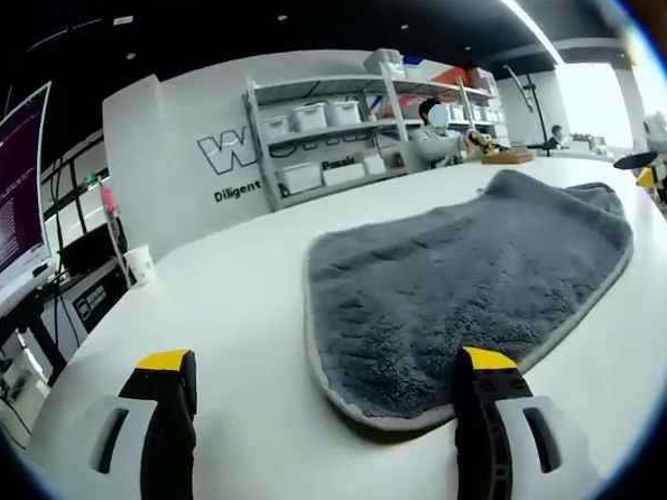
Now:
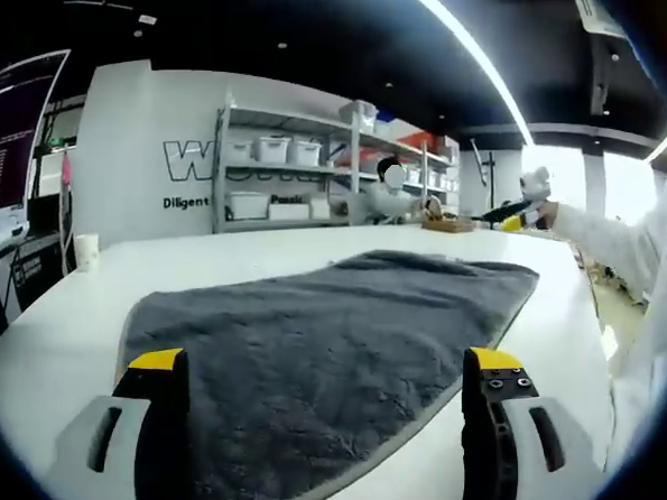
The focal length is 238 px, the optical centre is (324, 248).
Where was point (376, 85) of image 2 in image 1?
[392, 30]
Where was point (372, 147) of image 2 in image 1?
[409, 92]
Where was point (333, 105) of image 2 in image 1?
[356, 60]
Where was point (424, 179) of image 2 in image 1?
[468, 115]
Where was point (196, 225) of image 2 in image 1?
[254, 209]
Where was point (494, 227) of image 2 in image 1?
[551, 153]
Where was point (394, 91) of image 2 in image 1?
[411, 32]
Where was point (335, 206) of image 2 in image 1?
[389, 159]
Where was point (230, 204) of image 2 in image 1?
[283, 181]
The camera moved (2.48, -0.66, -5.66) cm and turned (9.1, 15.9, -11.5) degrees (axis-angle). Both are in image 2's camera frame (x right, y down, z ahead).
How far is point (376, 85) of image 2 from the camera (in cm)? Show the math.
Match in image 1: (392, 30)
Lens distortion: too large to triangulate
Estimated depth: about 285.2 cm
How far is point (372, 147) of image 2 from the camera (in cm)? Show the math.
Match in image 1: (409, 92)
Lens distortion: too large to triangulate
Estimated depth: about 346.1 cm
